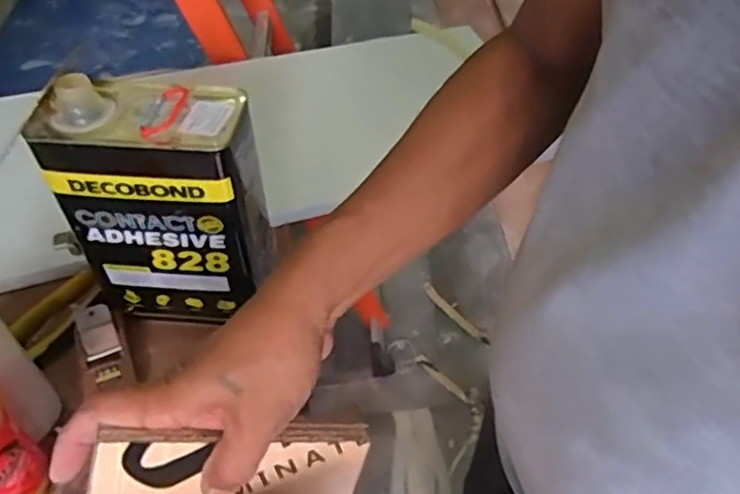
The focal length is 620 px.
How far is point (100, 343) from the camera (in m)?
0.586
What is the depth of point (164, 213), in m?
0.544
